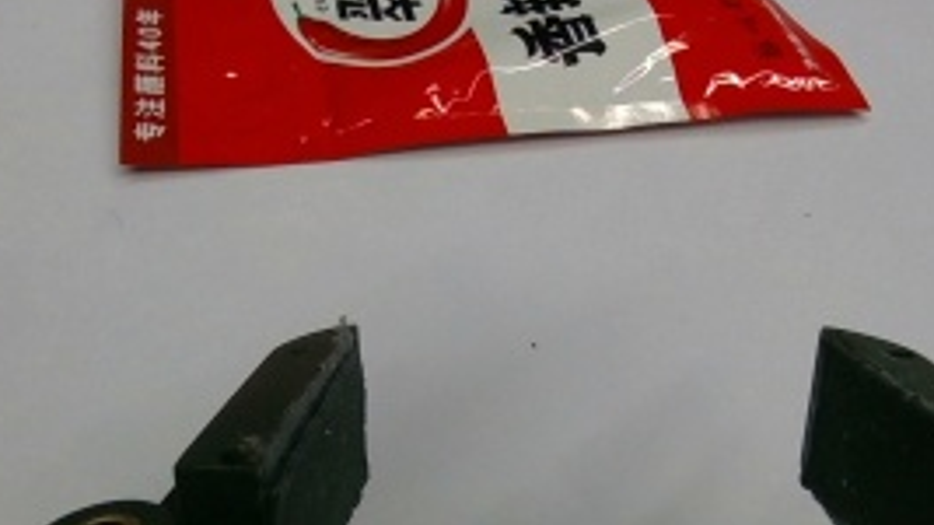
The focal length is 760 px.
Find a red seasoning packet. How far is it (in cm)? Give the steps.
Location: (344, 33)
Opposite edges: (124, 40), (816, 40)
Apparent size = 816 − 124 = 692 px
Real size ≈ 21.9 cm
Depth = focal length × real size ÷ apparent size = 760 × 21.9 ÷ 692 = 24.1 cm
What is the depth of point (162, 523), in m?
0.067
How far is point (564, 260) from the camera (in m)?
0.196
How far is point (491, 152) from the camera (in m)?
0.216
